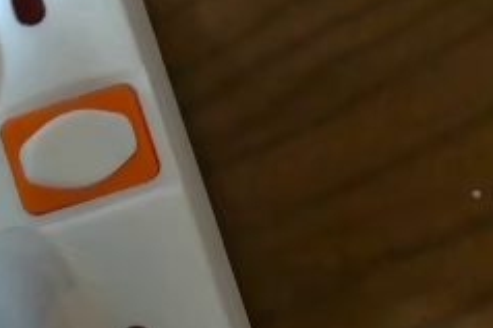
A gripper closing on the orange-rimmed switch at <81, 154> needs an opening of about 2.1 centimetres.
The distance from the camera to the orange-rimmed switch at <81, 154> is 10.3 centimetres.
